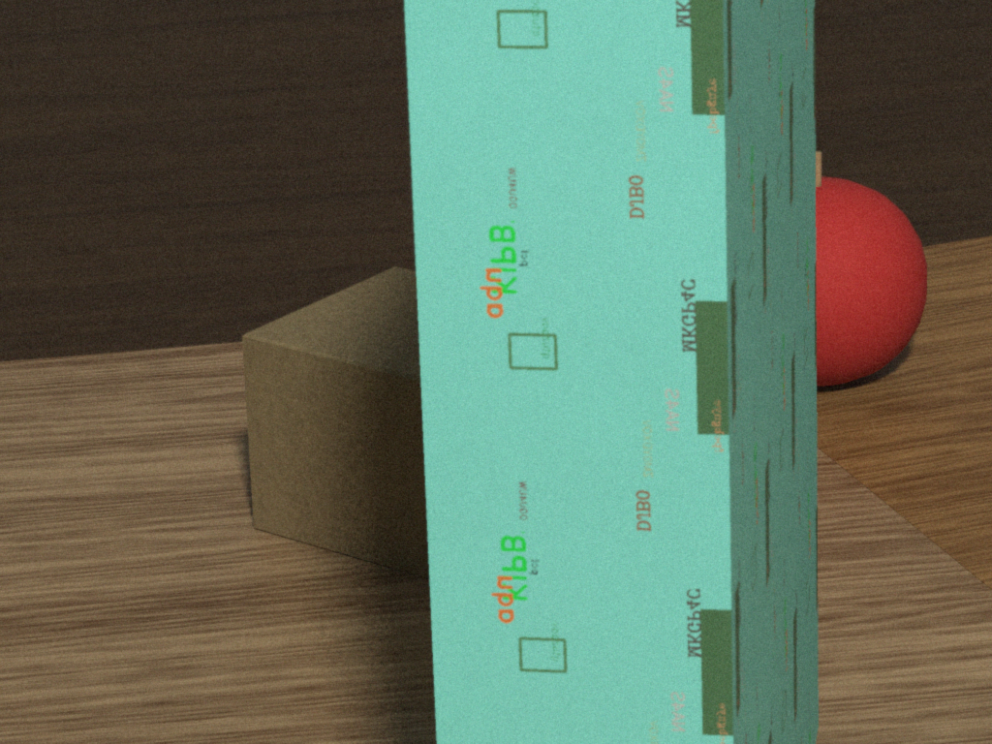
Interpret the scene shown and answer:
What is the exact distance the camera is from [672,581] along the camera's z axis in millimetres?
744

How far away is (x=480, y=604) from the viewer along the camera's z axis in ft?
2.468

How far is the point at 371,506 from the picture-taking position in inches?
41.95

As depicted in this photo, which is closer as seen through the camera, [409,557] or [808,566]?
[808,566]

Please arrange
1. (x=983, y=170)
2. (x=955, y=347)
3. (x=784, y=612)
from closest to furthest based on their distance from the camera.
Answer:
1. (x=784, y=612)
2. (x=955, y=347)
3. (x=983, y=170)

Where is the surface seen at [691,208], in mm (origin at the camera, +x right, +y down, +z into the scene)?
(35, -30, 717)

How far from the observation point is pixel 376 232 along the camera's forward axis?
13.348 feet

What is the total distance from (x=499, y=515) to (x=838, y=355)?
42.6cm

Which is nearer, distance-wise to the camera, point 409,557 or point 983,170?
point 409,557

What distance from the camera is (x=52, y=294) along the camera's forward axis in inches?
154.55

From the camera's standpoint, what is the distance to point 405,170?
167.47 inches

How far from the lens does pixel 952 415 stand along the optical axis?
1.159 meters

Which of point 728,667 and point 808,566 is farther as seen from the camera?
point 808,566

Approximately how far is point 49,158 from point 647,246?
3660 mm

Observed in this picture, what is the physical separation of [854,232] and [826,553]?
0.409 feet

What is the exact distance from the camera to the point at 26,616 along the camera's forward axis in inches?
41.27

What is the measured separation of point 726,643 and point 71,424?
18.22 inches

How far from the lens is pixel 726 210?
71.6 centimetres

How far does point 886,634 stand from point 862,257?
0.545 ft

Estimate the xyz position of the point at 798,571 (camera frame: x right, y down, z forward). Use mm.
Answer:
(69, 45, 898)

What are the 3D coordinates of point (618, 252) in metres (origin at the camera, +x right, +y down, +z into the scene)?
(0.022, -0.022, 0.722)

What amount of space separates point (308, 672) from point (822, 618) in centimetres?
13.5

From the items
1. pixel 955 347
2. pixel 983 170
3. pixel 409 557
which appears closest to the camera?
pixel 409 557
